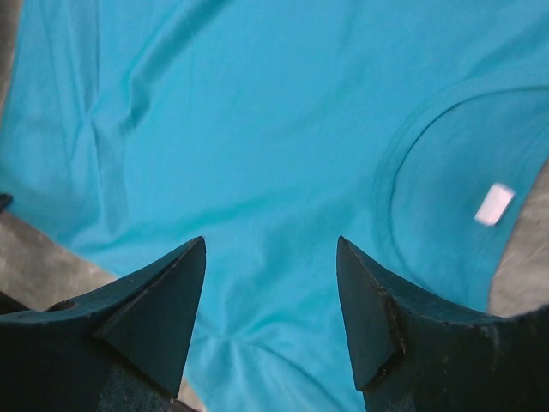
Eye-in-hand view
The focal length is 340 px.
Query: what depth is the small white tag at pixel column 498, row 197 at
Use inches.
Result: 8.9 inches or so.
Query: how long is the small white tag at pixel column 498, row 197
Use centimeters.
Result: 2.8 centimeters end to end.
